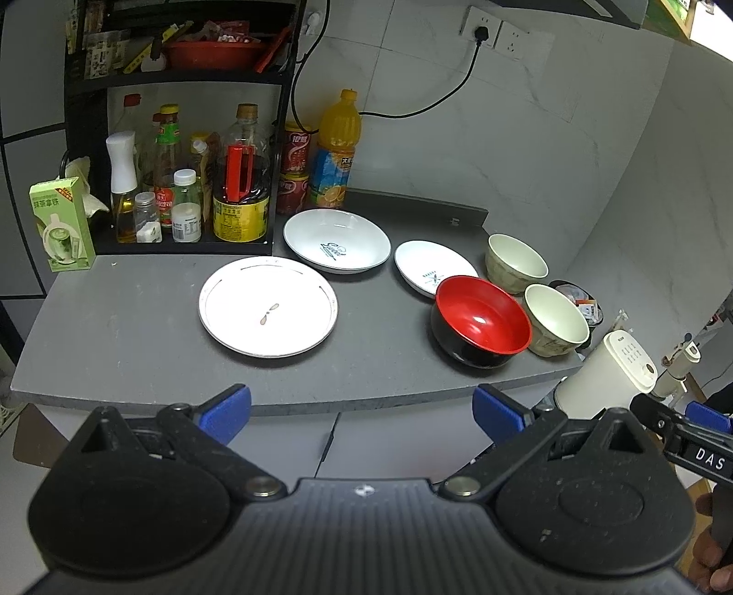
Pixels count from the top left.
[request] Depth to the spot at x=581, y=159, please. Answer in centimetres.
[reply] 82.0
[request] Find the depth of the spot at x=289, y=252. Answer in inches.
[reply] 24.1
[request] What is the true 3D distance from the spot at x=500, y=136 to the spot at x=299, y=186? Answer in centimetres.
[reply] 50.6
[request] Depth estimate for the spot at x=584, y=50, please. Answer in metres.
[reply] 0.567
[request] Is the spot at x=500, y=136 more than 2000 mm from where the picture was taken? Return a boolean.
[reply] false
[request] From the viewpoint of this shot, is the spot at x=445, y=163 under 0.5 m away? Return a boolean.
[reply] false
